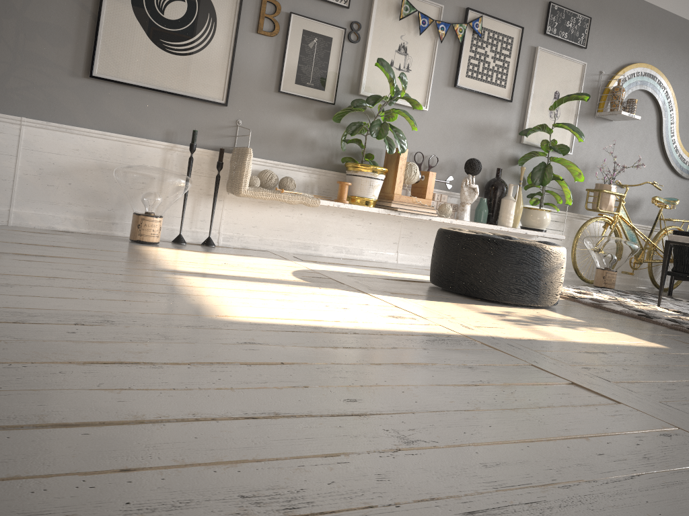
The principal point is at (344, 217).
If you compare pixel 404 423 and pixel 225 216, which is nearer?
pixel 404 423

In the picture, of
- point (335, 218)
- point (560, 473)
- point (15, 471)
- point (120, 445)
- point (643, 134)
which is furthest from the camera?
point (643, 134)

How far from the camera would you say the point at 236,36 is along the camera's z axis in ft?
12.3

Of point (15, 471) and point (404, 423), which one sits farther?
point (404, 423)

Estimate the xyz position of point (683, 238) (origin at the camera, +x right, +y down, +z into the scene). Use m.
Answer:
(2.18, 0.13, 3.83)

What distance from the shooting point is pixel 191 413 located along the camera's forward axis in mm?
1056

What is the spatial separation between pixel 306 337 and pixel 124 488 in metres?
0.98

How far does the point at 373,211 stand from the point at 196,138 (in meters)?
1.24

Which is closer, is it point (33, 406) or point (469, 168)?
point (33, 406)

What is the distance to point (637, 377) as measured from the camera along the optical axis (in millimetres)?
1872

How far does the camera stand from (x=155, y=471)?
0.84 m

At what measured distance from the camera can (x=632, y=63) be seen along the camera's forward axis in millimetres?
5451

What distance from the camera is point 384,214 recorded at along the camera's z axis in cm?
440

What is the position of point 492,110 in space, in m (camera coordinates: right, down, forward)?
(1.19, -0.86, 4.76)

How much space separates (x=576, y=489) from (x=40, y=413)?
34.9 inches

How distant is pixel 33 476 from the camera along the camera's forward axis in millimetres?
780

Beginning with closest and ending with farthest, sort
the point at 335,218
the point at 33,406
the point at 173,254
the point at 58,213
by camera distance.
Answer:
the point at 33,406, the point at 173,254, the point at 58,213, the point at 335,218

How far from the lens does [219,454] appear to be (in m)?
0.92

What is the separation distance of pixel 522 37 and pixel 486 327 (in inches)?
126

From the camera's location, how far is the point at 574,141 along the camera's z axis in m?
5.21

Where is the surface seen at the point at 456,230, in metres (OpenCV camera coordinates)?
(0.61, 0.07, 3.23)

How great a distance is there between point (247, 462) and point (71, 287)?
1278 mm

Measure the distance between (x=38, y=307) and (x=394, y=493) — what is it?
3.92ft
